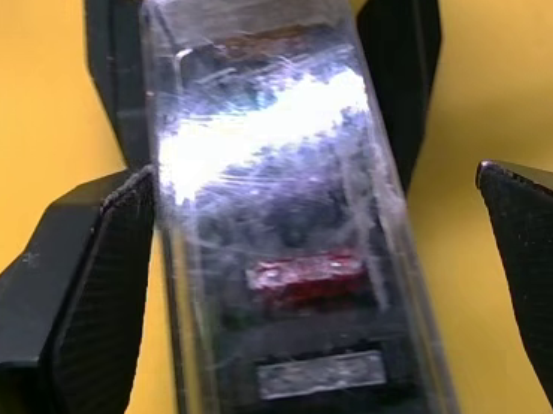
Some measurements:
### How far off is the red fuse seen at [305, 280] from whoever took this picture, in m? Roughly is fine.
It's 0.10 m away.

